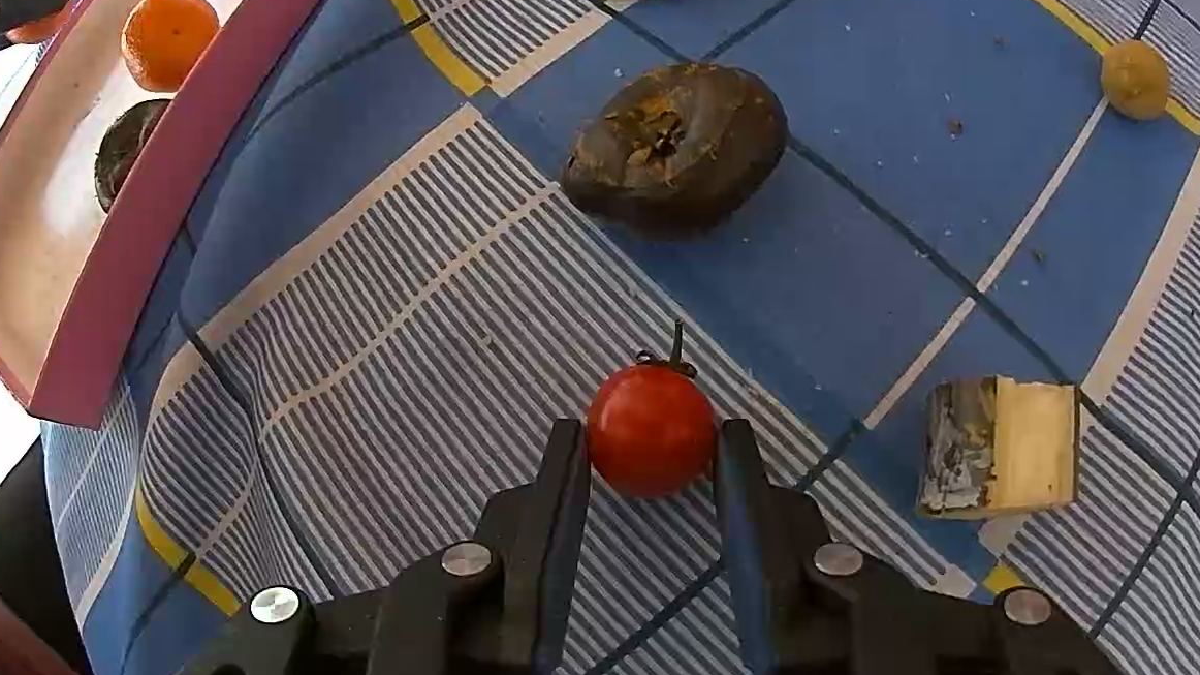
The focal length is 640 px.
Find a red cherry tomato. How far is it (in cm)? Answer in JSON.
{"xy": [651, 443], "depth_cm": 11.3}
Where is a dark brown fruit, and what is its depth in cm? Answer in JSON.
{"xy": [676, 159], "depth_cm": 12.7}
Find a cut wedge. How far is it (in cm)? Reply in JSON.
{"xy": [1000, 449], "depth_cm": 9.7}
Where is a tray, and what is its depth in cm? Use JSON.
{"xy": [148, 209], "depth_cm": 15.4}
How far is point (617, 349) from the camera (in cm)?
14.2
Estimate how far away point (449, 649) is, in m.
0.062
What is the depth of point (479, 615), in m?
0.070
